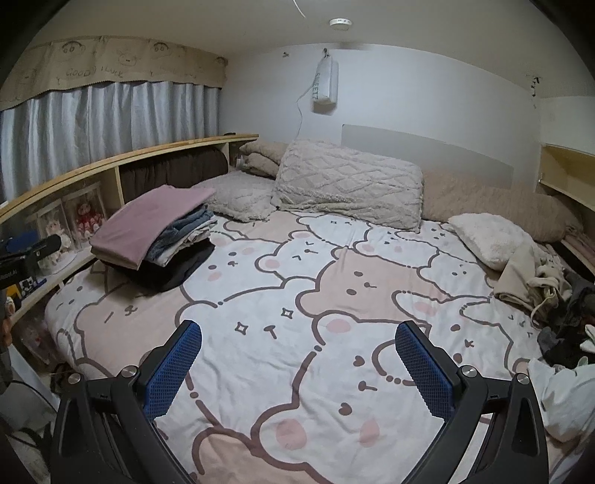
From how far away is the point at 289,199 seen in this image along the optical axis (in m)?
1.02

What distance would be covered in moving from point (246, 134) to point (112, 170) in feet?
3.00

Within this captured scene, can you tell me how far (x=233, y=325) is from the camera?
16.53 inches

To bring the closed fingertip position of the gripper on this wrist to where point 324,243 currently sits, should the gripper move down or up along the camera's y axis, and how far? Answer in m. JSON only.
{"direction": "up", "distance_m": 0.073}

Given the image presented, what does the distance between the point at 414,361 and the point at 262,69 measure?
66.08 inches

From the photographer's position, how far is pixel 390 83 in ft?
3.19

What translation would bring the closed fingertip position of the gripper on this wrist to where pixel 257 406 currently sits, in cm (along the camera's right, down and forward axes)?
(-5.9, 18.0, 14.5)

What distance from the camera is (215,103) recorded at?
1269 mm

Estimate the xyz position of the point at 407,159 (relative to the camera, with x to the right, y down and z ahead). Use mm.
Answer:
(631, -552, 1146)

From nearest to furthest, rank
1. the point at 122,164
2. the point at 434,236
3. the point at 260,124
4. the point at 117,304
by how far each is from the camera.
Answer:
1. the point at 117,304
2. the point at 122,164
3. the point at 434,236
4. the point at 260,124

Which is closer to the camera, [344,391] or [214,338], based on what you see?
[344,391]

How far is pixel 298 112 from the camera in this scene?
123.4cm

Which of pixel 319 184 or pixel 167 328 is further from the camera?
pixel 319 184

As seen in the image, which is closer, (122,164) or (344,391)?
(344,391)

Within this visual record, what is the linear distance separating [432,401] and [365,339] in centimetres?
35.7

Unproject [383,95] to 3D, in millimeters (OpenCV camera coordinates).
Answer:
(492, -916, 1025)

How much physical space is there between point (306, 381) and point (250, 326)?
0.16m

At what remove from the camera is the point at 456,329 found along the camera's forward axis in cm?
39.6

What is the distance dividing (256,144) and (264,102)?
425mm

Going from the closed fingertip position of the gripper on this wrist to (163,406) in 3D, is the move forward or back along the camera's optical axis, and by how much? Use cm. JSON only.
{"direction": "back", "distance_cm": 6.8}

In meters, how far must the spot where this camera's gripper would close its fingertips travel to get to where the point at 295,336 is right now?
0.30

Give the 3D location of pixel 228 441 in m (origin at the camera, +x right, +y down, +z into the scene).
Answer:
(-0.093, 0.245, 0.218)

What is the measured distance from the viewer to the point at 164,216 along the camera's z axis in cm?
49.8

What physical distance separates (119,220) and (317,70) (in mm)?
1285

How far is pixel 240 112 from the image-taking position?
52.73 inches

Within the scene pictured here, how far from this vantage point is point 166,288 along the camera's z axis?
48.6 centimetres

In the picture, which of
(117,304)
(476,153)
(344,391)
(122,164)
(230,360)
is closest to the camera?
(344,391)
